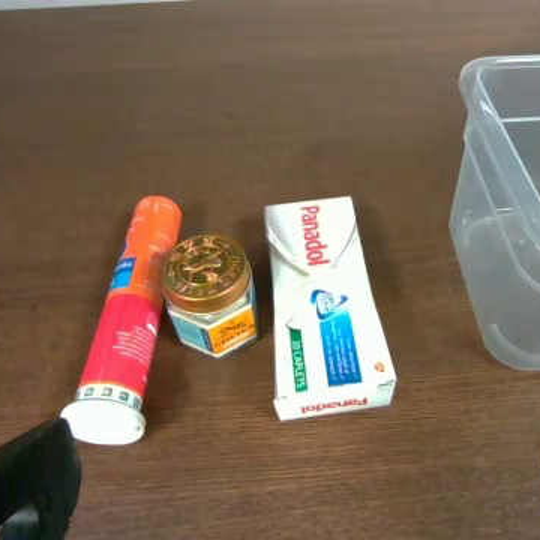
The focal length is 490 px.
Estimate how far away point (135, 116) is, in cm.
39.4
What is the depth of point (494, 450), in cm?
21.8
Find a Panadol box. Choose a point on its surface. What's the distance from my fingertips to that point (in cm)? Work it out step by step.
Where the fingertips would meet: at (314, 443), depth ≈ 9.5 cm
Panadol box: at (335, 372), depth ≈ 20.8 cm
Ahead = object depth - fingertip depth = 20.8 - 9.5 = 11.3 cm
Right of the fingertips ≈ 0.8 cm
Down from the fingertips ≈ 0.9 cm
Straight-line distance = √(ahead² + right² + down²) = √(11.3² + 0.8² + 0.9²) = 11.4 cm
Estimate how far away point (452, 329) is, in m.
0.259
